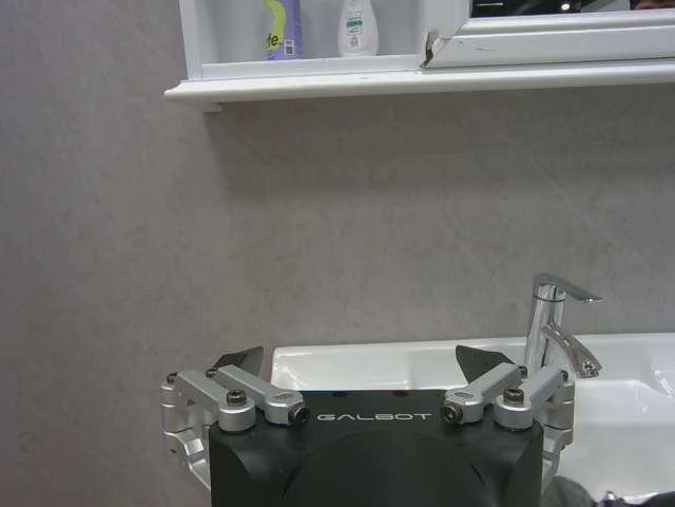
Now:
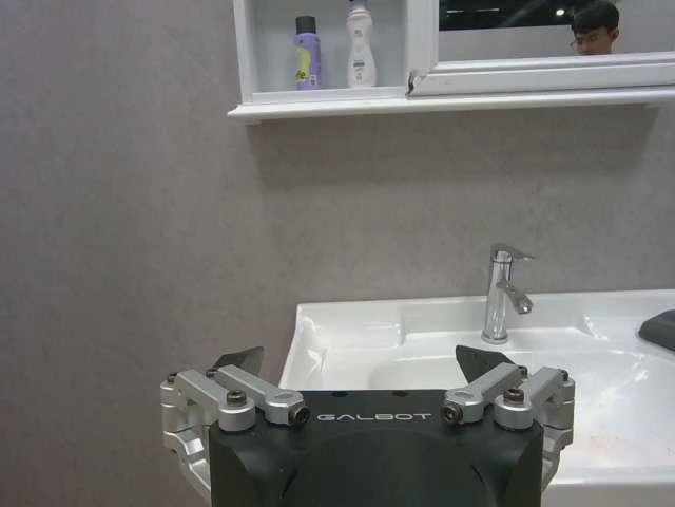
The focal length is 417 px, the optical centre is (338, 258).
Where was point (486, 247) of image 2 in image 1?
[524, 276]
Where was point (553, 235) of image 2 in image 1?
[611, 259]
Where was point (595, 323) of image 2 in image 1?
[669, 378]
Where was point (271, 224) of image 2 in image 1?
[239, 244]
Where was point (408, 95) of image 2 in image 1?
[424, 67]
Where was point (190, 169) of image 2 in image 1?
[130, 171]
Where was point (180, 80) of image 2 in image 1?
[113, 51]
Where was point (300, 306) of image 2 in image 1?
[278, 351]
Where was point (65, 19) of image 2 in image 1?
out of view
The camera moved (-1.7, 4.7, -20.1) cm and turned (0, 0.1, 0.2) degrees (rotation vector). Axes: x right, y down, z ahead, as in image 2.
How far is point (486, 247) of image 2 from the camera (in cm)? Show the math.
Match in image 1: (524, 276)
Lens distortion: small
With the camera's turn undone = (524, 276) rotated by (0, -0.1, -0.2) degrees = (523, 275)
Shift in x = 523 − 486 = 37 px
Pixels from centre = 523 − 338 = 185 px
Depth = (focal length × move right − pixels from centre × move ahead) / shift = (417 × (-1.7) − 185 × (-20.1)) / 37 = (-708.9 − (-3718.5)) / 37 = 3009.6 / 37 = 81.3 cm
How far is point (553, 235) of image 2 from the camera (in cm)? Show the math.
Match in image 1: (611, 259)
Lens distortion: small
With the camera's turn undone = (611, 259) rotated by (0, -0.1, -0.2) degrees = (610, 258)
Shift in x = 610 − 553 = 57 px
Pixels from centre = 610 − 338 = 272 px
Depth = (focal length × move right − pixels from centre × move ahead) / shift = (417 × (-1.7) − 272 × (-20.1)) / 57 = (-708.9 − (-5467.2)) / 57 = 4758.3 / 57 = 83.5 cm
